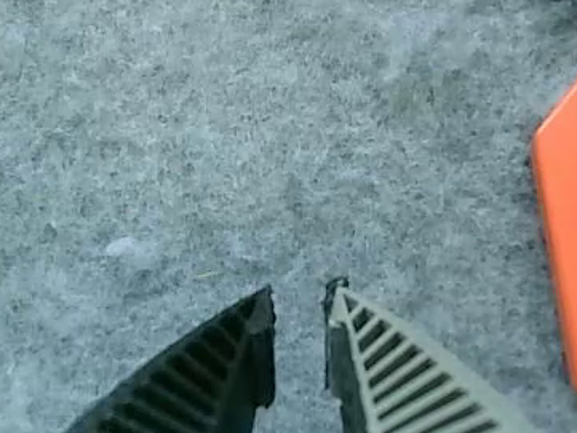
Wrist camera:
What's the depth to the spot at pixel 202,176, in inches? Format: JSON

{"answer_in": 6.3}

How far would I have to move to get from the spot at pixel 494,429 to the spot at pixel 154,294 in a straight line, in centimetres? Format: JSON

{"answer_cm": 8.6}

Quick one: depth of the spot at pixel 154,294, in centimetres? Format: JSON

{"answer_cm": 15.7}

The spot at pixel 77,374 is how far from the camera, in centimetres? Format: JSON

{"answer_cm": 15.7}

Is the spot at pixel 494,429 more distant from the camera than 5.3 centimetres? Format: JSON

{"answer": true}

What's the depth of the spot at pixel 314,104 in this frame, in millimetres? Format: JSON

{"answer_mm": 158}

